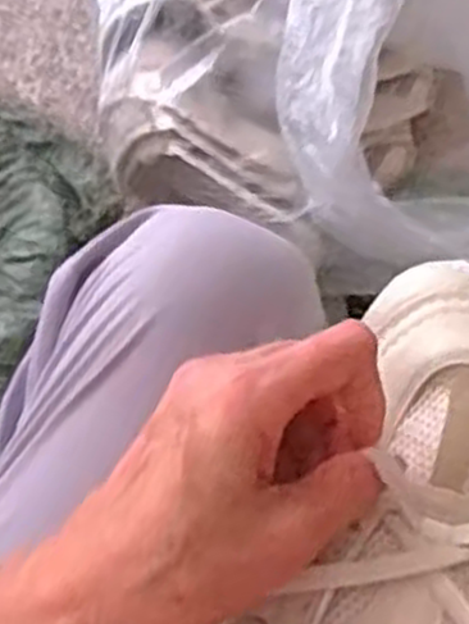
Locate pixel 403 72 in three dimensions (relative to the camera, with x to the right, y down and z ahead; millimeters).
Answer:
(151, -215, 865)

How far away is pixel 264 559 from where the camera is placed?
12.82 inches

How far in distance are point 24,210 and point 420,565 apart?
1.897 ft

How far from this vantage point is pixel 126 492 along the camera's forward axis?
32.6 centimetres

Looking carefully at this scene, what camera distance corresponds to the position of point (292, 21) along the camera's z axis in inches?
27.71

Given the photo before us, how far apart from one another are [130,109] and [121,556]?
1.694 ft

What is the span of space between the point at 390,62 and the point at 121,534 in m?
0.640

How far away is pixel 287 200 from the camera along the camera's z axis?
2.373 ft

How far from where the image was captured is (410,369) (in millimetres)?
397

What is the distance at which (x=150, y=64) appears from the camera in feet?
2.516

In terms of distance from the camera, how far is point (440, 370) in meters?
0.389

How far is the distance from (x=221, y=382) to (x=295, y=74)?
1.345 feet

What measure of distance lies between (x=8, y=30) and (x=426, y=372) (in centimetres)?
72.3

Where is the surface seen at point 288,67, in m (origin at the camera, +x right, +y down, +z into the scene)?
(0.039, -0.177, 0.703)

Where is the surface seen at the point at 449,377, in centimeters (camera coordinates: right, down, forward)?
(8.4, 2.6, 38.5)

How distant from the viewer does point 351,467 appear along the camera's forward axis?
0.355 metres

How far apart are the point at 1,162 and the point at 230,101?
0.220 metres

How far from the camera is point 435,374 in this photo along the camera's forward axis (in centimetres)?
38.9
